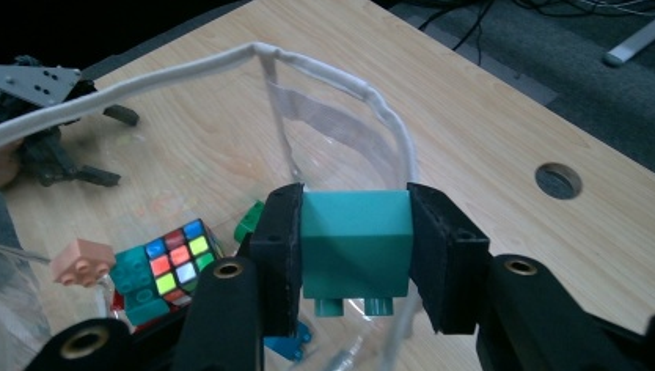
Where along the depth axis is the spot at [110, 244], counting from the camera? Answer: Depth: 377 mm.
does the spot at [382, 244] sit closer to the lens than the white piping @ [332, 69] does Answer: Yes.
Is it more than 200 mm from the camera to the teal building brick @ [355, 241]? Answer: No.
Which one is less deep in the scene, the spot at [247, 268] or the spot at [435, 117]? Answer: The nearer one is the spot at [247, 268].
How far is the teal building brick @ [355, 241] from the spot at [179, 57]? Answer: 547 mm
